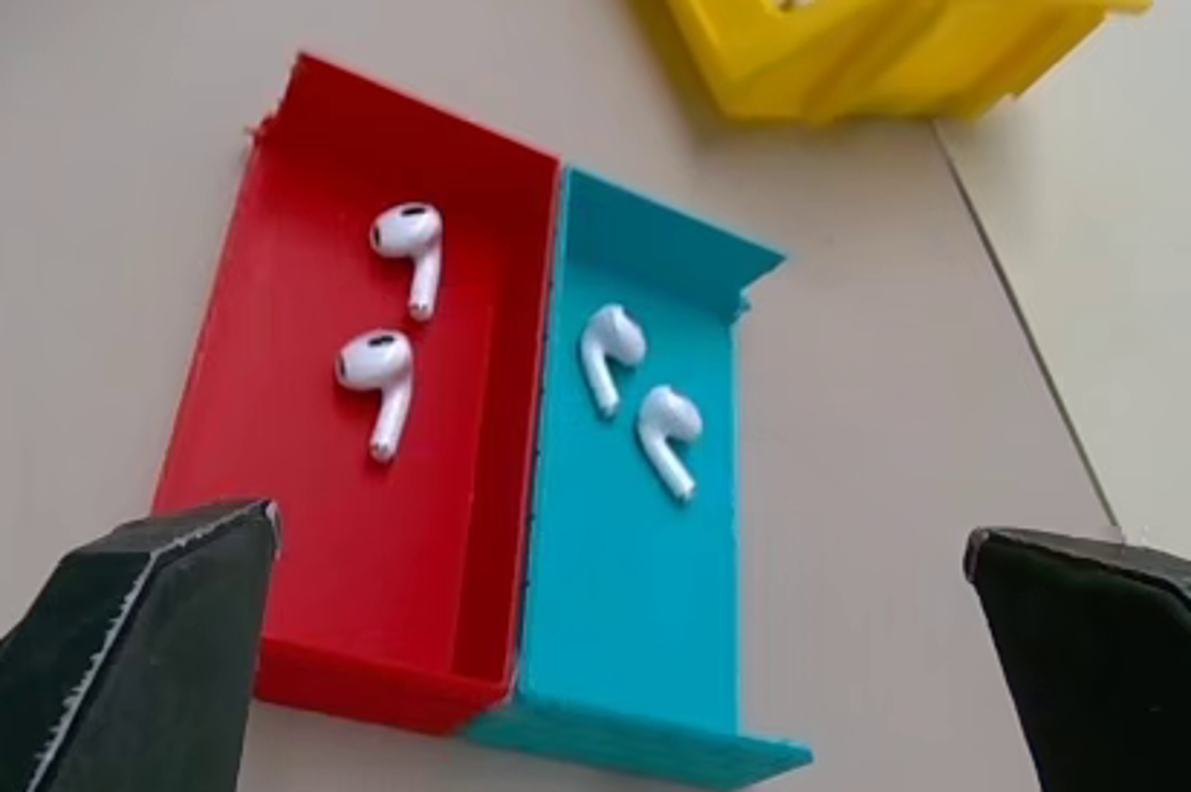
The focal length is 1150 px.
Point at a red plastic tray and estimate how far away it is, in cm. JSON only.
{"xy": [397, 588], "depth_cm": 25.8}
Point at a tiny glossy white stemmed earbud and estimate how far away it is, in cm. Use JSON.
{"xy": [666, 420], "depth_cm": 30.7}
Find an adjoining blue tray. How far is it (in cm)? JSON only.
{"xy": [628, 666], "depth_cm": 27.6}
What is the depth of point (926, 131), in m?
0.44
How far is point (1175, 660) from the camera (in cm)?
7.3
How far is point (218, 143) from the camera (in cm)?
29.5
